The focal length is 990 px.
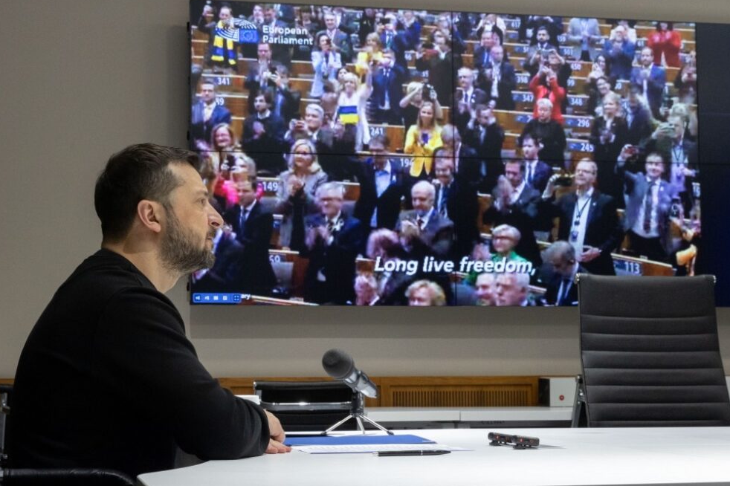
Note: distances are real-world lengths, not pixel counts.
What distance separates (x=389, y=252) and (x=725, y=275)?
1.76 meters

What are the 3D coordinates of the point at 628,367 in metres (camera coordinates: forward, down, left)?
(3.59, 0.45, -0.95)

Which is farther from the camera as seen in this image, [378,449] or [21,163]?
[21,163]

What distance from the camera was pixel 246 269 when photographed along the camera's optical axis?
189 inches

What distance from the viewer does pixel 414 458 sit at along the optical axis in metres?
1.80

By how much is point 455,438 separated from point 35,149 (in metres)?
3.27

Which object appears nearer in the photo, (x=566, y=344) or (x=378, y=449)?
(x=378, y=449)

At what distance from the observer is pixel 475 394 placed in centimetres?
505

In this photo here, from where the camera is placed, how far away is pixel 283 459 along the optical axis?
1816 mm

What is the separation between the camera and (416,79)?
16.4ft

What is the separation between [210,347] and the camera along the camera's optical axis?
16.3ft

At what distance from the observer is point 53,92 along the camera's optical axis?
4.95 meters

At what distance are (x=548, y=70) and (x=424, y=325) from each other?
1457 millimetres

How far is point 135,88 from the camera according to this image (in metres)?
5.01

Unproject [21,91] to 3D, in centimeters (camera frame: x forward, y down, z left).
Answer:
(493, -75, 170)

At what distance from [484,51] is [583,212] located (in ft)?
3.16

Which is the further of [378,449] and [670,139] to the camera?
[670,139]

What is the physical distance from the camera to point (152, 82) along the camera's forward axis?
5022mm

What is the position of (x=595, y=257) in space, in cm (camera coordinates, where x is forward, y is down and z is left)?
(506, 7, -117)

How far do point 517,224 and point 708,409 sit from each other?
1693 mm

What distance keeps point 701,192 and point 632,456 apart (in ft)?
11.7
